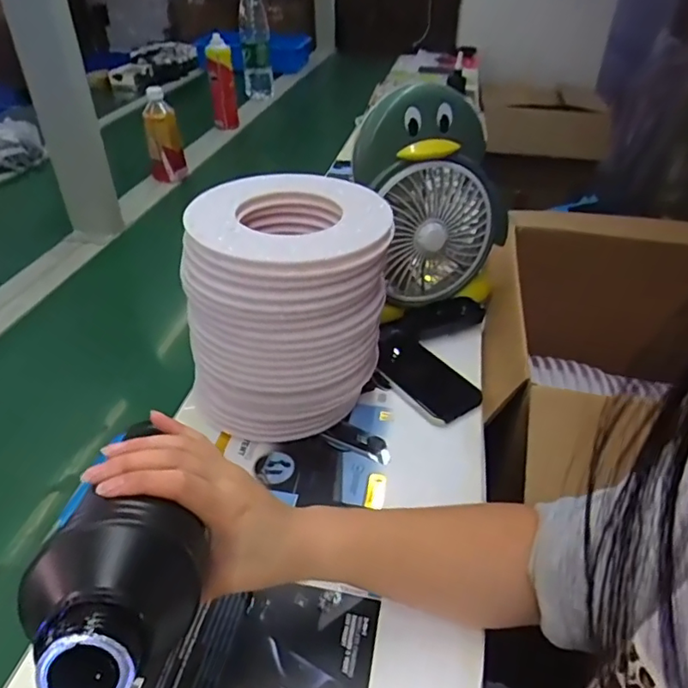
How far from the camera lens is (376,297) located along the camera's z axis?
21.29 inches

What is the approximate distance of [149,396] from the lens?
3.298 ft

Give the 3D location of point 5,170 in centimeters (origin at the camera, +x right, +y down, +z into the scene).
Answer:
(-75.1, -38.5, 121.6)

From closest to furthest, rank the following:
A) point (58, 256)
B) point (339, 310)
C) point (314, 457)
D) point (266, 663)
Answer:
point (266, 663) → point (339, 310) → point (314, 457) → point (58, 256)

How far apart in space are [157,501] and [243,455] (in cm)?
26.7

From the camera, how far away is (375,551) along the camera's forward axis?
397mm

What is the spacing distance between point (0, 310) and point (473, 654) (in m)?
0.760

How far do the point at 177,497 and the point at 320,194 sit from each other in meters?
0.357

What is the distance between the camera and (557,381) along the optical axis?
98.4cm

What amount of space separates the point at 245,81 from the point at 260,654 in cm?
175.7

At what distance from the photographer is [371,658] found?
416mm

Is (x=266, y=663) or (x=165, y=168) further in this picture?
(x=165, y=168)

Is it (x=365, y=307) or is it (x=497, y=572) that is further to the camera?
(x=365, y=307)

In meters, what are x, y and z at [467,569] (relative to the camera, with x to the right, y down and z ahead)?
(0.092, 0.169, 0.411)

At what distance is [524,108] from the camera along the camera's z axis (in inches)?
89.07

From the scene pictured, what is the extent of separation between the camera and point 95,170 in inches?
36.37

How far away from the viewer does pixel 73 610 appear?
0.244 m

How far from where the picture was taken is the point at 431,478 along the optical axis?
0.540 meters

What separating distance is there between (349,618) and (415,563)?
8.6 cm

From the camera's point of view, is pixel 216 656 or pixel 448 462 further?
pixel 448 462

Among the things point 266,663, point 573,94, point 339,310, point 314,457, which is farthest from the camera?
point 573,94

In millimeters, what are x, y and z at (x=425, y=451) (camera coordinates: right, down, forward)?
(84, 112, 570)

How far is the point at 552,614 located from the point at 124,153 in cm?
214.3
